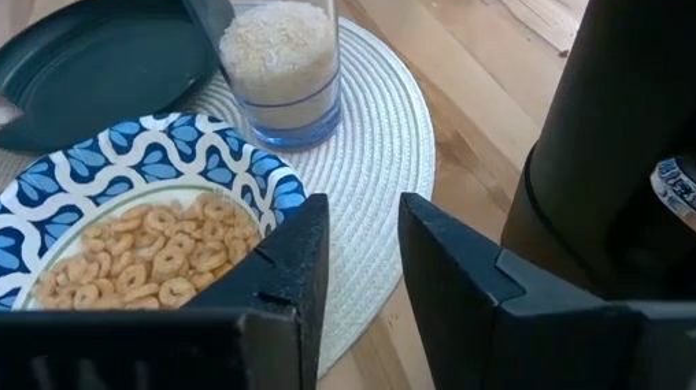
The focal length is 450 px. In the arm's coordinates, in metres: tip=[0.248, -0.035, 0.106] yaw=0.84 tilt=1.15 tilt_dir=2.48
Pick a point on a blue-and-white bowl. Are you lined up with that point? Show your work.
Blue-and-white bowl: at (129, 233)
Going straight down, the gripper lands at: (404, 374)
Gap right in the image ≈ -0.136 m
Gap up in the image ≈ 0.070 m
Image right, in the arm's axes = (cos(yaw), sin(yaw)) = (cos(0.84), sin(0.84)) = (0.667, 0.745)
Image up, in the arm's axes = (-sin(yaw), cos(yaw)) = (-0.745, 0.667)
Move = gap right × image right + gap up × image up = -0.136 × (0.667, 0.745) + 0.070 × (-0.745, 0.667) = (-0.143, -0.055) m
New position = tip + move = (0.248, -0.035) + (-0.143, -0.055) = (0.105, -0.090) m
Distance to move = √((-0.143)² + (-0.055)²) = 0.153 m
Lined up (within 0.02 m)? 0.153 ≥ 0.02, so no
